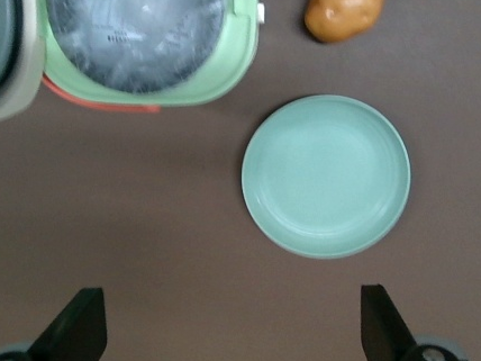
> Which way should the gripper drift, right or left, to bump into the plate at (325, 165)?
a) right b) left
a) right
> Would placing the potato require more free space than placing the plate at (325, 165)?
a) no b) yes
a) no
